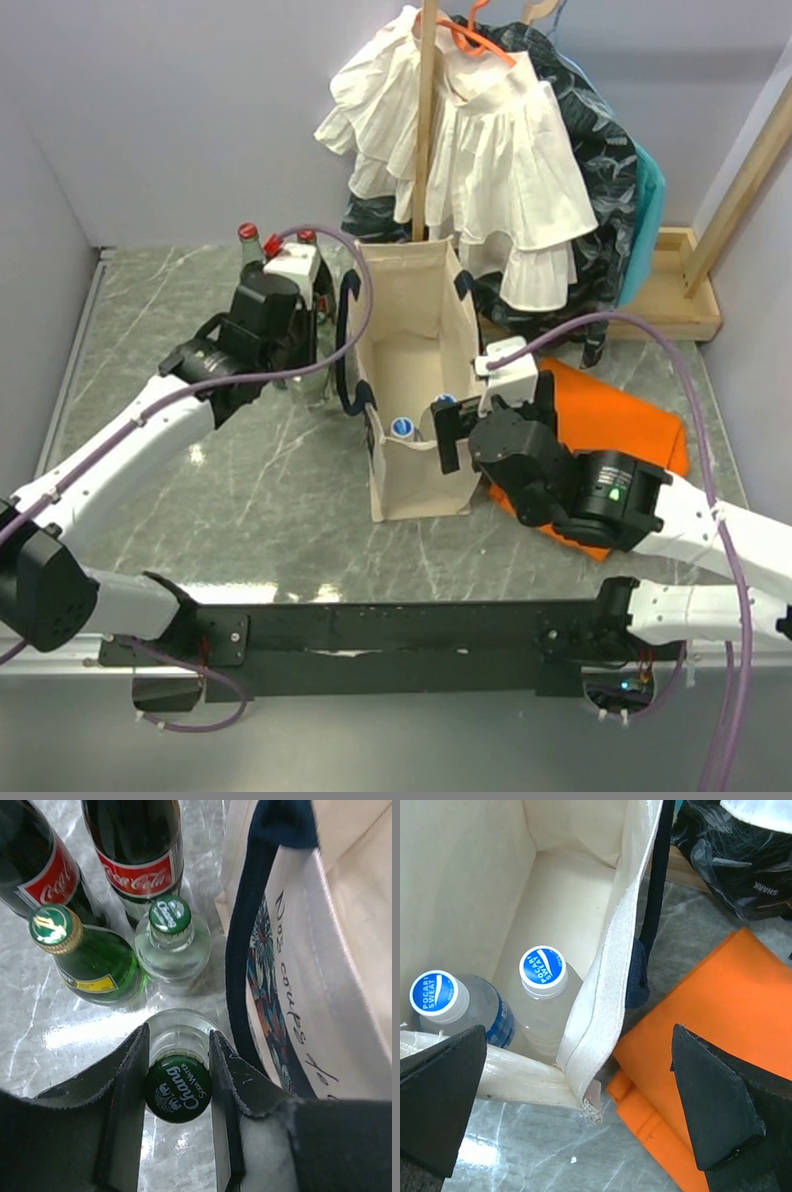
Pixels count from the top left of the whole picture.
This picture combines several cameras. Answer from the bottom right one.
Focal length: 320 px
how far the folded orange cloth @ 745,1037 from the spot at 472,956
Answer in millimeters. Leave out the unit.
322
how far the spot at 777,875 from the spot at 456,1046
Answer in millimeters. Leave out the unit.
348
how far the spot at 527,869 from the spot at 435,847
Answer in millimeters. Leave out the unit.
223
